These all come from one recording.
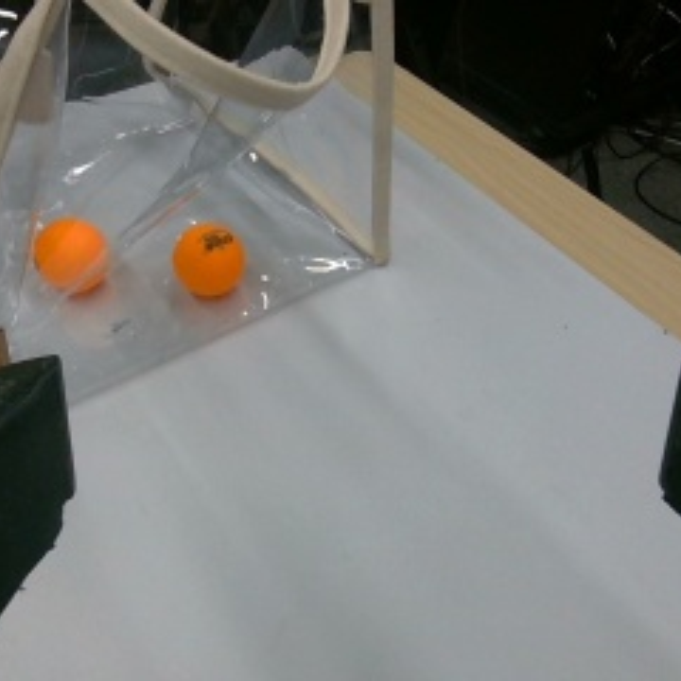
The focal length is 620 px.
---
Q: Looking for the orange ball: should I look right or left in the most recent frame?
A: left
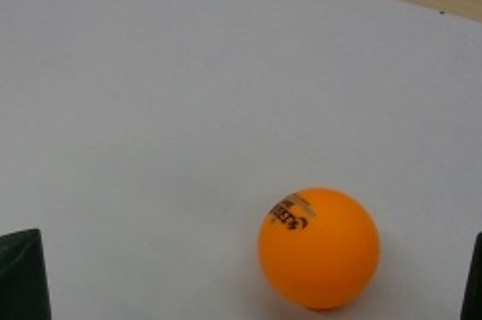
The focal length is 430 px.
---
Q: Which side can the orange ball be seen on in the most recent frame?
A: right
